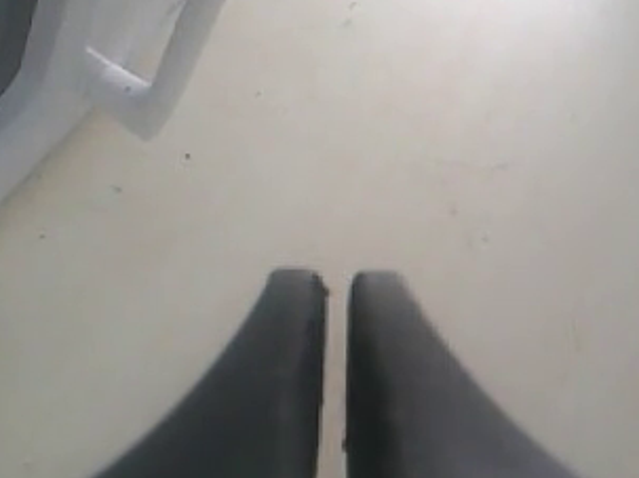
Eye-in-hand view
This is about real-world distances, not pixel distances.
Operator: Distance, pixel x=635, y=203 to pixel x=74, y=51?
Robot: Best guess: 32.3 cm.
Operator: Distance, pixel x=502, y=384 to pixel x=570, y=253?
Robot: Best guess: 9.0 cm.
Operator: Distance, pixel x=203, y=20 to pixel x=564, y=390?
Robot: Best guess: 24.6 cm.
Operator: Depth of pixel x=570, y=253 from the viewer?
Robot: 53.5 cm.
